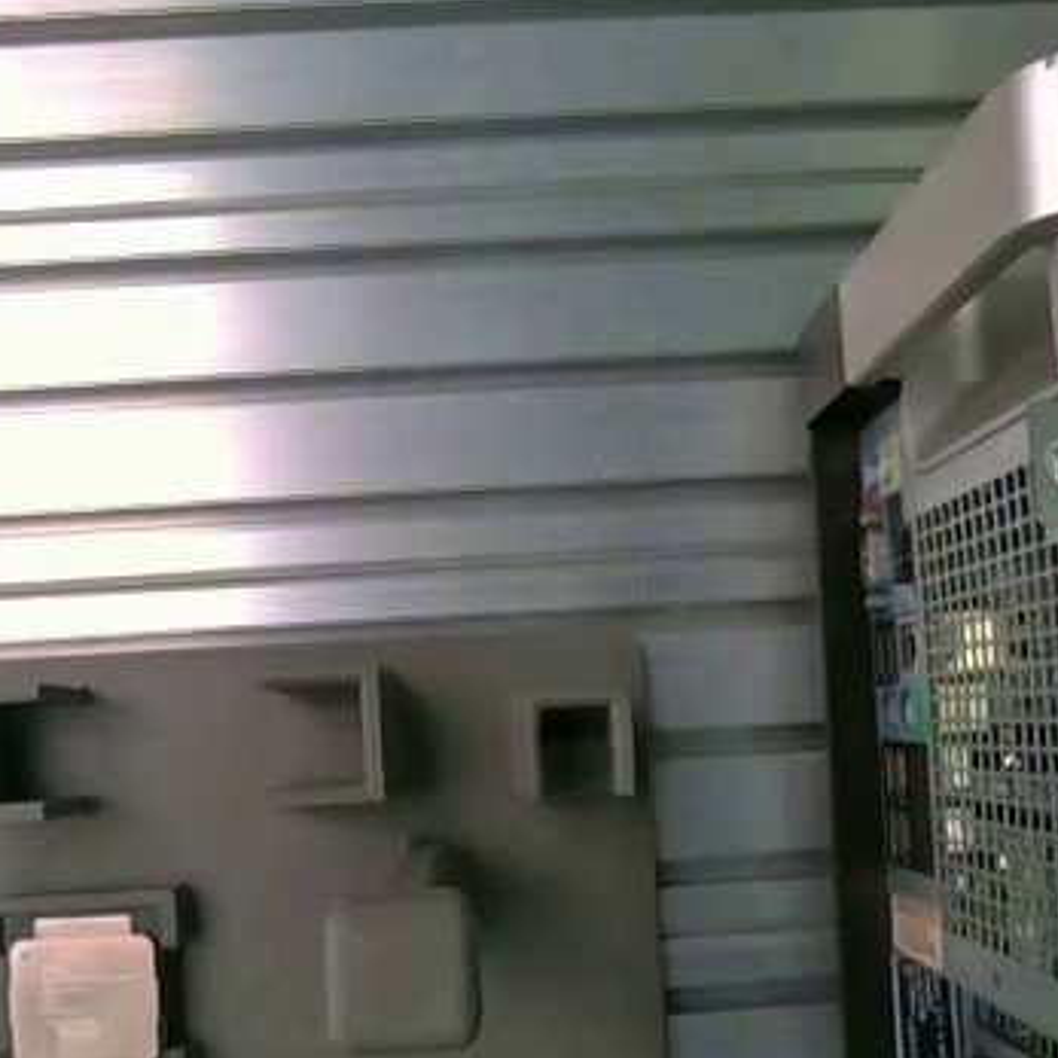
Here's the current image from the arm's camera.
The grey moulded holder block at (574, 742) is roughly 0.03 m across.
Along the camera's viewing axis, the grey moulded holder block at (574, 742) is 0.36 m out.
